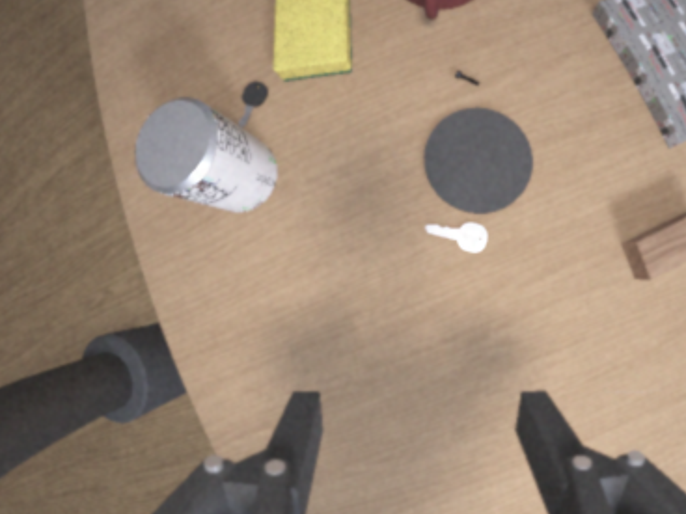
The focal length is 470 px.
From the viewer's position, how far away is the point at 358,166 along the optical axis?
1.261 ft

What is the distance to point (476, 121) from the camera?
36.1cm

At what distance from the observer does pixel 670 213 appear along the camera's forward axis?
329mm

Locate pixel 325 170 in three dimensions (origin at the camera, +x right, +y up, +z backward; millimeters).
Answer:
(-16, 73, -390)

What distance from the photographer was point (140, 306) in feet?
4.504

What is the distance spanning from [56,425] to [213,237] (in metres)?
0.210

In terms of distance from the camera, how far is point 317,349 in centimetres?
38.9

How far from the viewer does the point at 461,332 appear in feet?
1.196

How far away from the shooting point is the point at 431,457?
367mm

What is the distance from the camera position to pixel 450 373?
0.366m

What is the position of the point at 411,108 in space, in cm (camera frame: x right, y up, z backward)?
(5.5, 12.5, -37.7)

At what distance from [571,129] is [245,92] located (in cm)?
28.8
